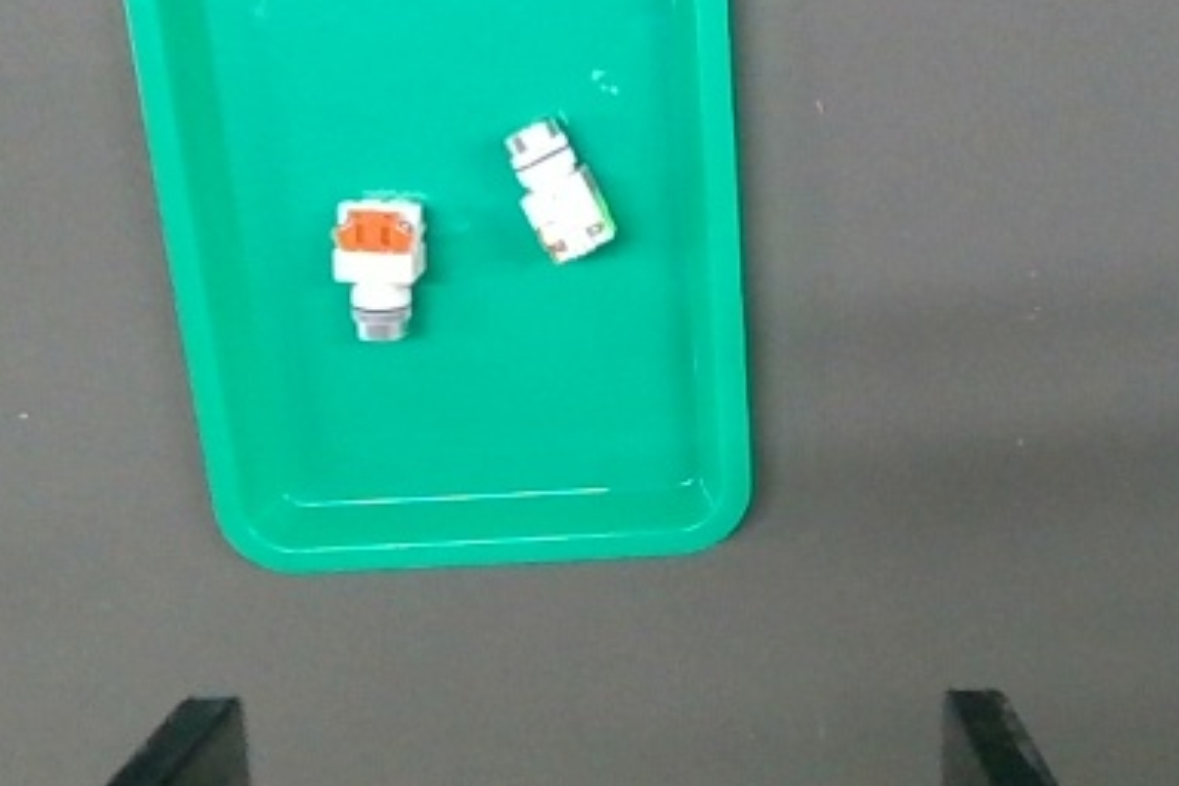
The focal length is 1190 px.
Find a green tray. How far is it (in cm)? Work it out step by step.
Position in the image: (348, 19)
Edges: (162, 227), (735, 189)
Apparent size = √((735 − 162)² + (227 − 189)²) = 574 px
True size ≈ 26.3 cm
Distance from the camera = focal length × true size ÷ apparent size = 1190 × 26.3 ÷ 574 = 54.5 cm
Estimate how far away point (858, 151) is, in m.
0.56
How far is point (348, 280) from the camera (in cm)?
57.9
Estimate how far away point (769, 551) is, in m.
0.62
